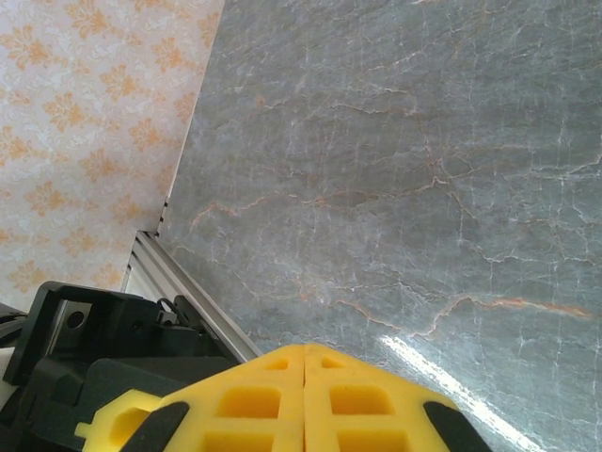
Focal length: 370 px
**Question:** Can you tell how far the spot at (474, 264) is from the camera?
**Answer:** It's about 269 millimeters away.

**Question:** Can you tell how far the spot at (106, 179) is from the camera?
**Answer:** It's about 634 millimeters away.

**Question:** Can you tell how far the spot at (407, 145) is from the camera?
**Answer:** It's about 319 millimeters away.

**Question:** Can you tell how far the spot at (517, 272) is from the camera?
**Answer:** It's about 249 millimeters away.

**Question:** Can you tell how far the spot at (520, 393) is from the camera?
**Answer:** It's about 240 millimeters away.

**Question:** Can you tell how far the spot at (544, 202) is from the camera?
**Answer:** It's about 243 millimeters away.

